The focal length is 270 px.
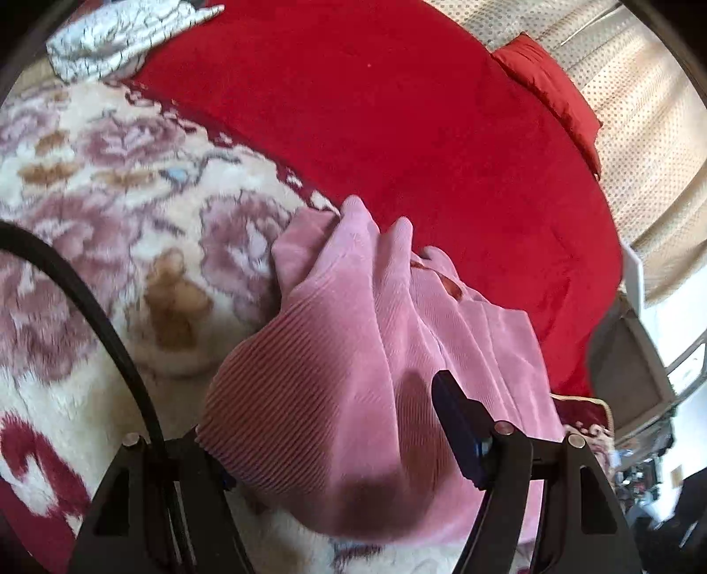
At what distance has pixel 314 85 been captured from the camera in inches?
13.03

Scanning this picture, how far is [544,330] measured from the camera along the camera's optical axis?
48.7cm

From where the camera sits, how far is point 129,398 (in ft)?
0.294

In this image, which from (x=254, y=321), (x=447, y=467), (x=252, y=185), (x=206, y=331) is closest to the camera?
(x=447, y=467)

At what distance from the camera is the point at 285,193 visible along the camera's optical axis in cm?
26.5

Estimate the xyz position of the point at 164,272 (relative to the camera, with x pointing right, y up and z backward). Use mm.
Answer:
(-112, 19, -132)

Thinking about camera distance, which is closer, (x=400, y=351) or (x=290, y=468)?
(x=290, y=468)

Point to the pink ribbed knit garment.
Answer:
[376,345]

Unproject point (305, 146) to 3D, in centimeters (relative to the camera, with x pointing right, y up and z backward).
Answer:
(-7.0, 23.5, -35.1)

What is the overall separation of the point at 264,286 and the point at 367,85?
0.398 metres

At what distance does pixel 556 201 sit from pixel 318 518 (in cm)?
65.5

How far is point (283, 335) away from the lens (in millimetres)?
86

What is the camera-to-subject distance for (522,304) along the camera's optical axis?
0.467m

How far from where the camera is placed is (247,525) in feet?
0.292

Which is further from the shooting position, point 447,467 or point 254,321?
point 254,321

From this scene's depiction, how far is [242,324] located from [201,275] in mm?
42

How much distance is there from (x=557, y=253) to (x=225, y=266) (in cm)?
61.8

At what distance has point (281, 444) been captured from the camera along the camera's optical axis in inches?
2.88
